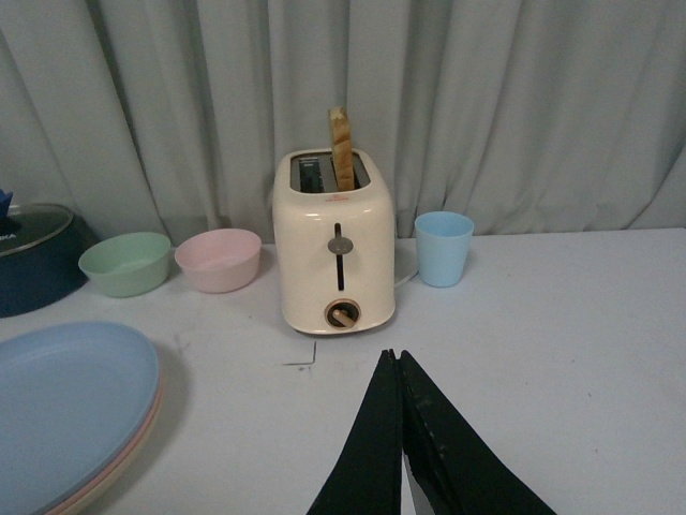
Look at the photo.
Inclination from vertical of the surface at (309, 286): 0°
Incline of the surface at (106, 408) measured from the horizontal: 4°
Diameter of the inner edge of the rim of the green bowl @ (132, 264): 10 centimeters
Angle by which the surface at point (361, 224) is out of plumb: 13°
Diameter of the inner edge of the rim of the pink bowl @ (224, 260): 11 centimeters
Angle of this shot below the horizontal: 30°
